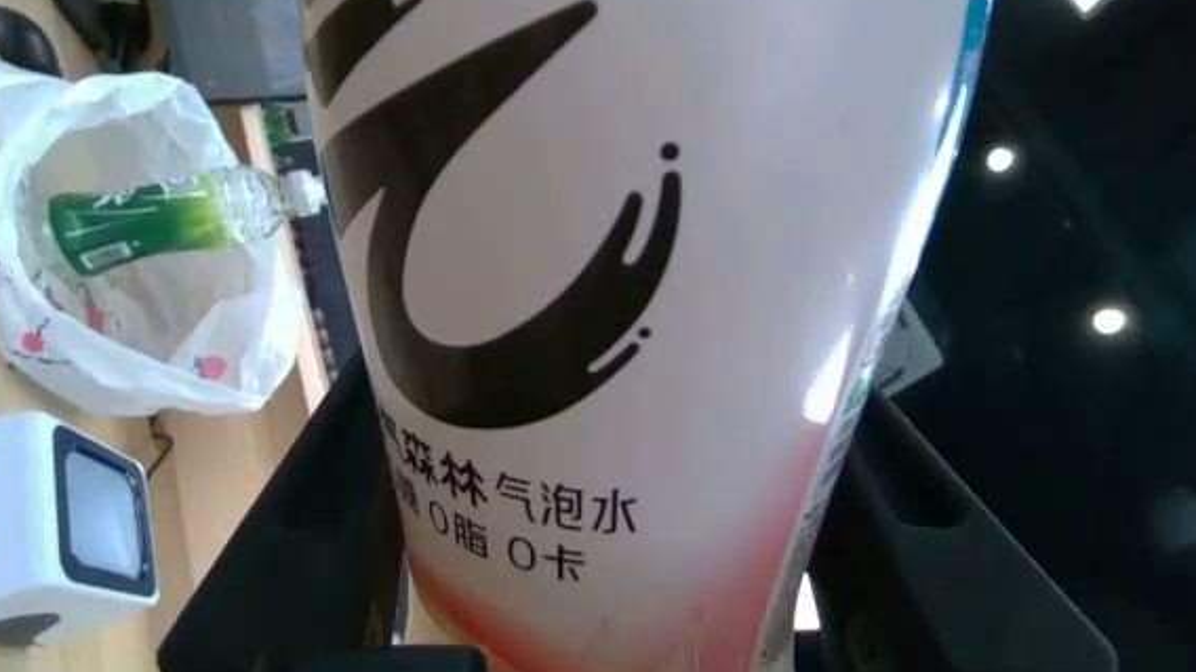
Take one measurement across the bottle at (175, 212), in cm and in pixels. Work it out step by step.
Real span ≈ 5.5 cm
Opposite edges: (168, 182), (184, 250)
Apparent span = √((184 - 168)² + (250 - 182)²) = 70 px
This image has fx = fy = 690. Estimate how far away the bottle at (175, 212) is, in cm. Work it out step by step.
Distance = focal length × real span / apparent span = 690 × 5.5 / 70 = 54.2 cm
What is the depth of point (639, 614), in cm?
7.6
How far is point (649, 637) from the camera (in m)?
0.078
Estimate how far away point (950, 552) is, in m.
0.075
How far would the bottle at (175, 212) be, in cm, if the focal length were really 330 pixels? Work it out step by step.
Distance = focal length × real span / apparent span = 330 × 5.5 / 70 = 25.9 cm
